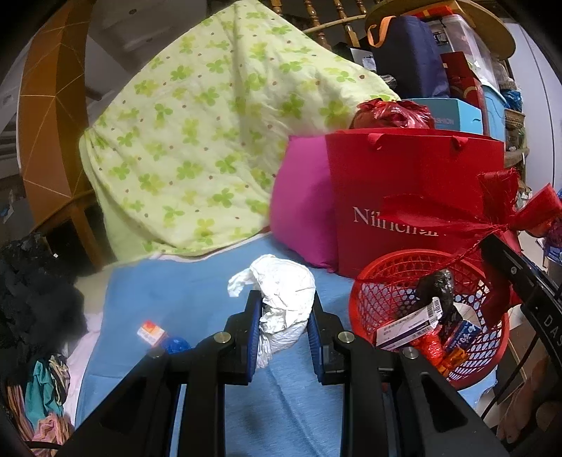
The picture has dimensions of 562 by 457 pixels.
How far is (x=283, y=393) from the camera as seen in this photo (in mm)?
277

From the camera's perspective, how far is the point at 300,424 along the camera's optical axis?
8.79 inches

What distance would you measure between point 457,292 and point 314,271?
356 mm

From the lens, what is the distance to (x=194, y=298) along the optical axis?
1.859ft

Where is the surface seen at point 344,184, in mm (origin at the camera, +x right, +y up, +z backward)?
(119, 104, -378)

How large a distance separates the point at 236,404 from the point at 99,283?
2.648ft

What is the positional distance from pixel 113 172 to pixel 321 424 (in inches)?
47.68

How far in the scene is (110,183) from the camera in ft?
2.546

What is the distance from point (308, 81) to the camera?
0.590 m

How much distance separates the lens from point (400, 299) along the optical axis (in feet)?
1.106

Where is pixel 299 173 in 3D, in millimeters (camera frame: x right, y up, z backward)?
(55, 193, -594)

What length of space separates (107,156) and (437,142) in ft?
4.139

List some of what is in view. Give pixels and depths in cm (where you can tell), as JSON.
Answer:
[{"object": "pink pillow", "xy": [302, 200], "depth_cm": 54.8}, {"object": "crumpled white paper wad", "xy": [285, 295], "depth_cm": 10.7}, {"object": "green flowered quilt", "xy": [204, 141], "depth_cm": 91.8}, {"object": "red paper bag", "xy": [404, 197]}, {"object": "blue bedsheet", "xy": [288, 397], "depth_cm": 26.7}, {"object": "red mesh basket", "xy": [379, 281]}]

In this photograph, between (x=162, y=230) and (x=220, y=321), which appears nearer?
(x=220, y=321)

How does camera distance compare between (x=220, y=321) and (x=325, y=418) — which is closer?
(x=325, y=418)

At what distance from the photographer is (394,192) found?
309 mm

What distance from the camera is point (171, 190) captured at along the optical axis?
91.6 cm

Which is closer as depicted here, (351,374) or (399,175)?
(351,374)
